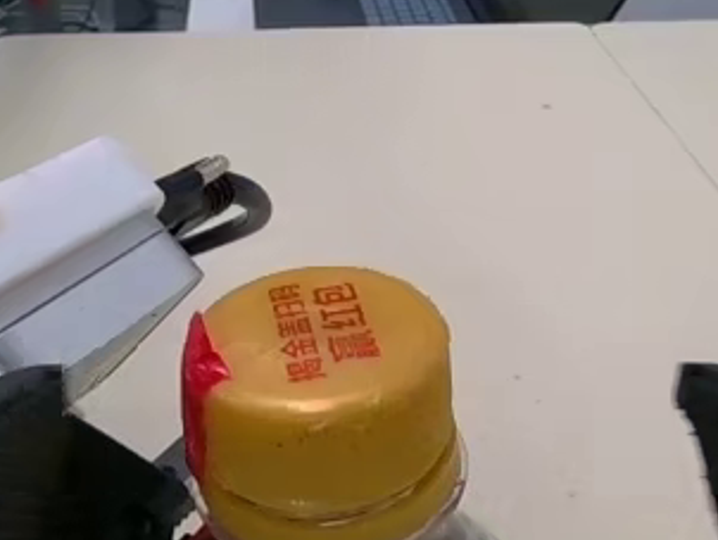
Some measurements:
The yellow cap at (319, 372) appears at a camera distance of 9.1 cm.
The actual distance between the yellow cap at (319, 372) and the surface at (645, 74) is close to 56.8 cm.
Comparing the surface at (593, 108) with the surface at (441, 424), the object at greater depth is the surface at (593, 108).
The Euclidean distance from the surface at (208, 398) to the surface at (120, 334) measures 3.8 cm.
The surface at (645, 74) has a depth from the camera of 61.1 cm.
